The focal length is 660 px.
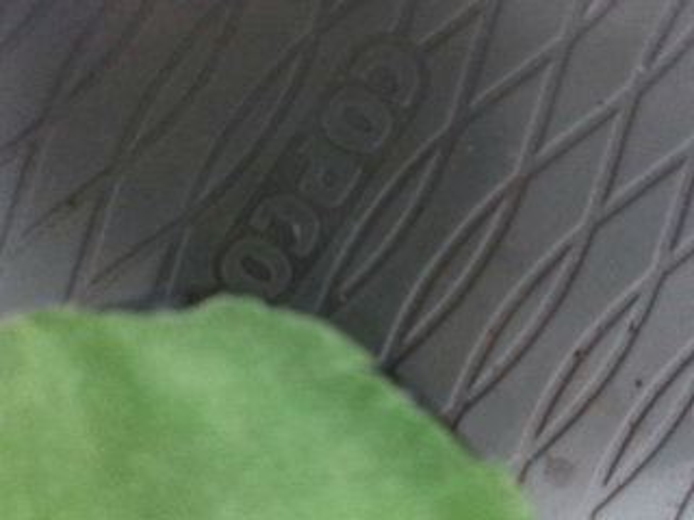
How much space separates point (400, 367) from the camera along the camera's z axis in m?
0.080

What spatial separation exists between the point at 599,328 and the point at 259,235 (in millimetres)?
42

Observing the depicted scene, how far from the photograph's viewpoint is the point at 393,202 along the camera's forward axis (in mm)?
79

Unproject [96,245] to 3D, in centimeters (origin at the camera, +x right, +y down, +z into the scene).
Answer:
(-3.1, -0.2, 7.9)

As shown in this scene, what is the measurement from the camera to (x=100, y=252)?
0.259ft

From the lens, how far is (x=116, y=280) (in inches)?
3.12

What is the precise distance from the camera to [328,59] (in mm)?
79

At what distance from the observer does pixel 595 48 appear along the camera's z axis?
7.9cm

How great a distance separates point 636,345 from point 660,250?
0.012 meters

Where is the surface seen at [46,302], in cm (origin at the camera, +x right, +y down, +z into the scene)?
(-3.7, 0.5, 7.9)

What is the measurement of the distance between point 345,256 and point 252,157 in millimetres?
16

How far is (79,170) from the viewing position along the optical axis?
7.9 centimetres

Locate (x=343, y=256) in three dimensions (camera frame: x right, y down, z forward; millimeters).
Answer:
(-2, 0, 79)

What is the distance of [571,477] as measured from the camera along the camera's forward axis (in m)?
0.080

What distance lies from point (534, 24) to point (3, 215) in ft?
0.218

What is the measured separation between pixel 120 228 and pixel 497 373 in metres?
0.048

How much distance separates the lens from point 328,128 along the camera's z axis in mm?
79
